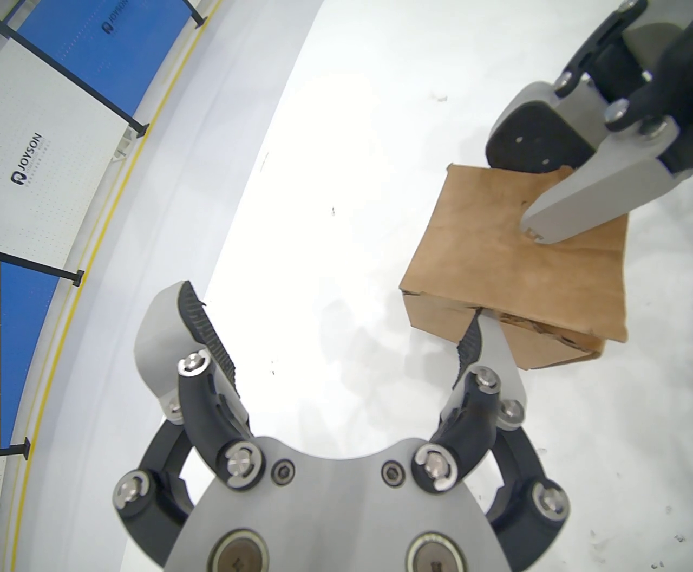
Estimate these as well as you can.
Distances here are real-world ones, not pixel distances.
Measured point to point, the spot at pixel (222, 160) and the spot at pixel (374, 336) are 5.8 feet apart.
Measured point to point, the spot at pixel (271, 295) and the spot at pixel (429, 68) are 1.0 feet apart.
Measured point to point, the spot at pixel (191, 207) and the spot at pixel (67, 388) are 5.1 feet apart.
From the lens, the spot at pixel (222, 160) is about 5.2 feet away.
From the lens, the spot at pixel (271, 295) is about 0.9 feet away.
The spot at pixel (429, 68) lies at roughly 0.9 feet from the camera.
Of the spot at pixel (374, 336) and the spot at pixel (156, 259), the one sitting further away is the spot at pixel (156, 259).
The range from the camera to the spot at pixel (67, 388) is 5.5 feet.
